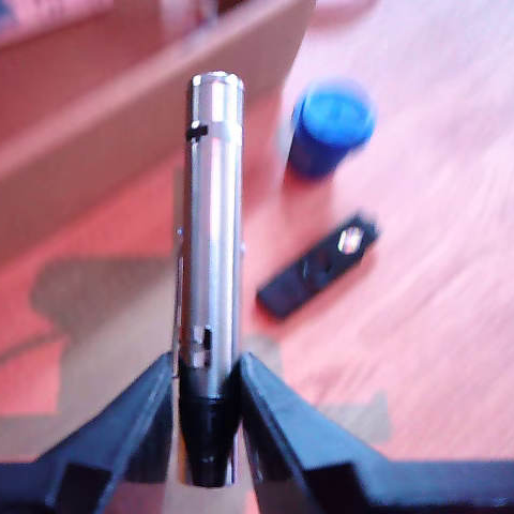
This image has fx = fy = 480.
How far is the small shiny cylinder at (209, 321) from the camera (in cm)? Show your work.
Real size ≈ 10.7 cm
Endpoints: (206, 486), (215, 72)
Apparent size = √((215 − 206)² + (486 − 72)²) = 414 px
Distance from the camera = focal length × real size ÷ apparent size = 480 × 10.7 ÷ 414 = 12.4 cm
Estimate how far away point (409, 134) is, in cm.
26.6
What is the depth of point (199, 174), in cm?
13.1
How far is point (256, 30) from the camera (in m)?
0.204
